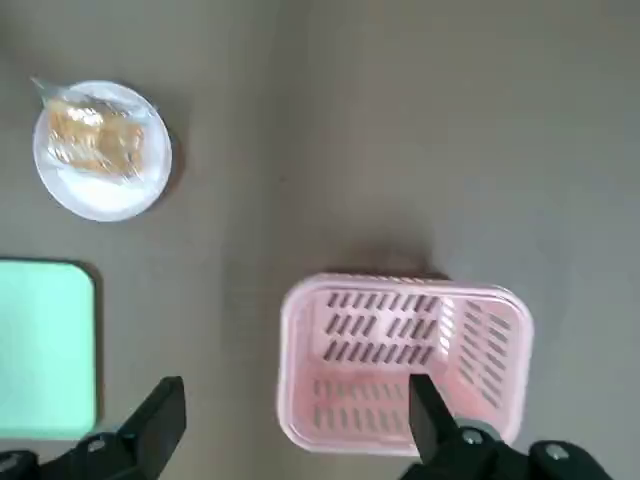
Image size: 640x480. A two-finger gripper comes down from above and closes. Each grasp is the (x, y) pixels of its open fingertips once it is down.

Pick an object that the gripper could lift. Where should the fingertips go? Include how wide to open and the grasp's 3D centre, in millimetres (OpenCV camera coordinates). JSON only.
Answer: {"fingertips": [[399, 303], [406, 261]], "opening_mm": 51, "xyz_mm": [96, 48, 455]}

